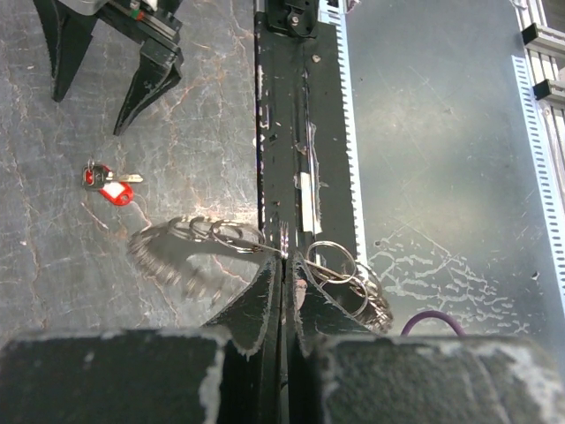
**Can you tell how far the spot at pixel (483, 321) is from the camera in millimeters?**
488 millimeters

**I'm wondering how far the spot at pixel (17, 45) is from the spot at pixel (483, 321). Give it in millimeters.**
607 millimeters

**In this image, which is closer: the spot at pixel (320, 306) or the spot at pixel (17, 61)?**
the spot at pixel (320, 306)

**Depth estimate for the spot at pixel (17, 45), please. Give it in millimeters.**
364 millimeters

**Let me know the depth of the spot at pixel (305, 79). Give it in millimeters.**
477 millimeters

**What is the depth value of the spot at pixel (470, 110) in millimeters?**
580 millimeters

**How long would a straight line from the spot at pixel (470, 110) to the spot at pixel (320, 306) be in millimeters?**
591 millimeters

